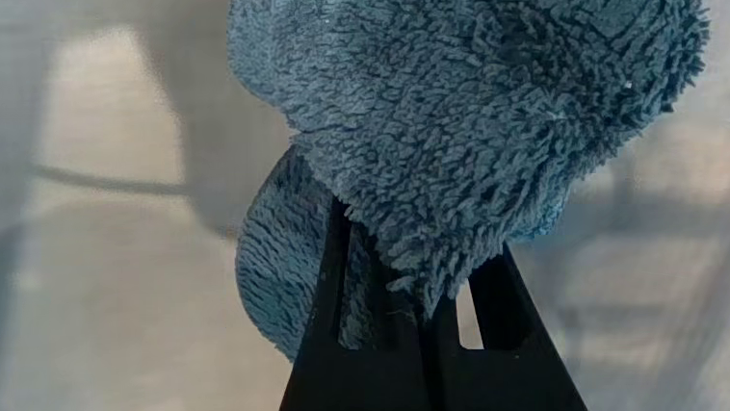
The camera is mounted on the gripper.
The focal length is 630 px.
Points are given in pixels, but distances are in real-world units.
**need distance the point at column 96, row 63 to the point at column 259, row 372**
18.3 cm

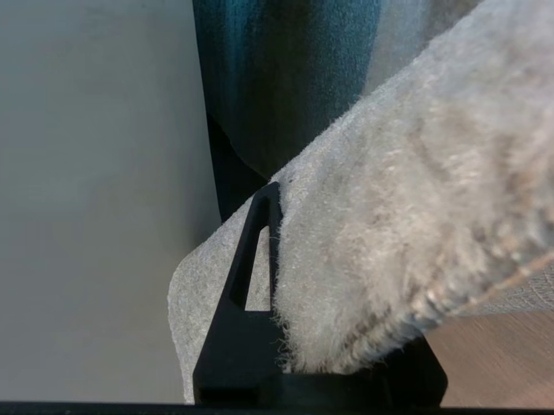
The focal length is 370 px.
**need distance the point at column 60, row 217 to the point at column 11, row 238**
2.4 cm

